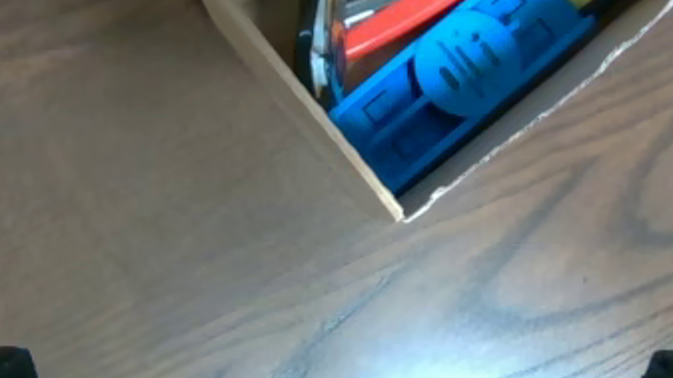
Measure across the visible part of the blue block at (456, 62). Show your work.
Real span ≈ 5.2 cm
Edges: (430, 30), (496, 110)
Apparent span = sqrt((496 - 430)^2 + (110 - 30)^2) = 104 px
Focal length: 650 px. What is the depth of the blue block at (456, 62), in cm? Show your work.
Distance from the camera = focal length * real span / apparent span = 650 * 5.2 / 104 = 32.5 cm
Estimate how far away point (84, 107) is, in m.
0.342
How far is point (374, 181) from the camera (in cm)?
24.0
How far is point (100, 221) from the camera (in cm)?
33.6
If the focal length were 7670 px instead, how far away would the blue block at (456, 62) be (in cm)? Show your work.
Distance from the camera = focal length * real span / apparent span = 7670 * 5.2 / 104 = 383.5 cm
